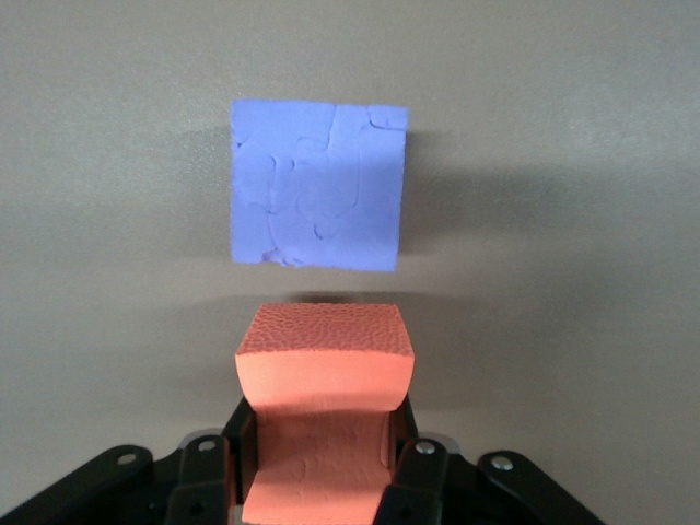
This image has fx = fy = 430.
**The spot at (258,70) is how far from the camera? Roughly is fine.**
20 cm

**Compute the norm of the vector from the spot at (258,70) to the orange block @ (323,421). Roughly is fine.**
16 cm

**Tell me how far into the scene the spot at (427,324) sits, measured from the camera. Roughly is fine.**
22 cm

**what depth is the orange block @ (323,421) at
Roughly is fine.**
14 cm

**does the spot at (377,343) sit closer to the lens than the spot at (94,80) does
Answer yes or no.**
Yes

